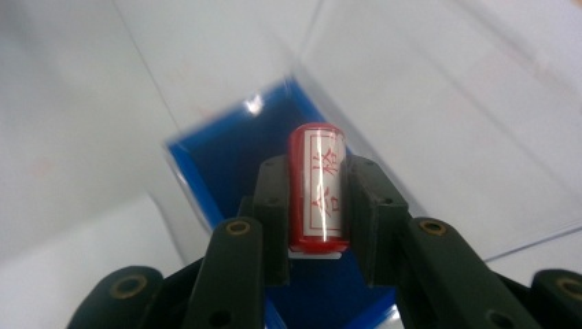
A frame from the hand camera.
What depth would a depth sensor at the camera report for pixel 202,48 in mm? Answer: 208
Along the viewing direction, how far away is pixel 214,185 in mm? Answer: 155
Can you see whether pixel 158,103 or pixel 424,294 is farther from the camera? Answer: pixel 158,103
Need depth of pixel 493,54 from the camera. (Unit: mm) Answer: 206
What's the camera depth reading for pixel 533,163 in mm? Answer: 175
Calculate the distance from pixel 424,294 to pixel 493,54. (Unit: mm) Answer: 210
